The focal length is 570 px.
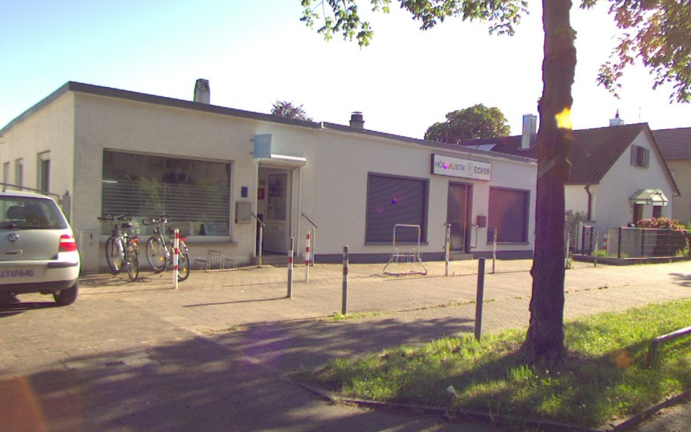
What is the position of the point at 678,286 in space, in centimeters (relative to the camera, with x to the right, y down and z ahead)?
(769, 157, 1318)

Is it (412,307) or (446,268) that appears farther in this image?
(446,268)

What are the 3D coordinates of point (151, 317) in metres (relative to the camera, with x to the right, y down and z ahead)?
(-2.39, 1.20, 6.88)

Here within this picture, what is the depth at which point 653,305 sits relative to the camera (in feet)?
30.9

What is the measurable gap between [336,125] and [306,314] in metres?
7.80

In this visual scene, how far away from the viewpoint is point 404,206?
1663cm

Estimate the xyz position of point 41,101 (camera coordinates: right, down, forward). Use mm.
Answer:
(-6478, -2337, 11986)

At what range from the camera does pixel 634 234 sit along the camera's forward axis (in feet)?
73.1

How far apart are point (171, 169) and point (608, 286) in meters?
12.8

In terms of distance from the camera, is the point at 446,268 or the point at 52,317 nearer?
the point at 52,317

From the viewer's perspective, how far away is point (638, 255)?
20237mm

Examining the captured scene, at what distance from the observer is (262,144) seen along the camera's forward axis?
41.7 feet

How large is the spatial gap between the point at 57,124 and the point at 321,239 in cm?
651

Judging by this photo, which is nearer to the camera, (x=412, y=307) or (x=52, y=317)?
(x=52, y=317)

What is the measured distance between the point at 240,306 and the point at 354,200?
7.67 meters

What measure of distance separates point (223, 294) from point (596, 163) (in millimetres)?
21370

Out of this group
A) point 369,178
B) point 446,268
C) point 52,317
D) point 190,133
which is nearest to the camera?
point 52,317

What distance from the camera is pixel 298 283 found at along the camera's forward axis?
10.4 metres

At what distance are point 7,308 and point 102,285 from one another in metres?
2.16

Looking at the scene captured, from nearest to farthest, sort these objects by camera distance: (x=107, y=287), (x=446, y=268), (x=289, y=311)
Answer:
1. (x=289, y=311)
2. (x=107, y=287)
3. (x=446, y=268)

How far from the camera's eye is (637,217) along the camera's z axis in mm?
26876

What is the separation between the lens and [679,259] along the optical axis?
22.2 meters

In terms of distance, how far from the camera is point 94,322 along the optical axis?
20.7 ft
